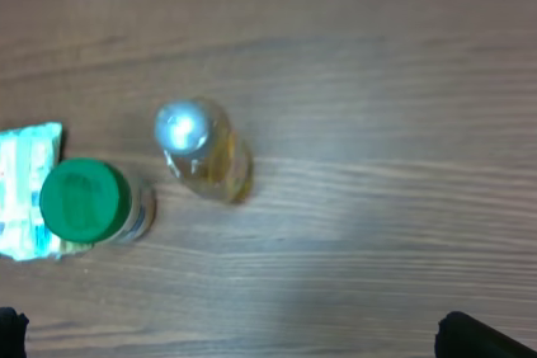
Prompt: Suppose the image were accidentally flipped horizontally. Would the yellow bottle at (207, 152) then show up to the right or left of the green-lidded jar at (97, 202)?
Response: Left

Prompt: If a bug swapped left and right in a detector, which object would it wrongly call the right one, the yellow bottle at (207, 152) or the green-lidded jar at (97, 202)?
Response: The green-lidded jar

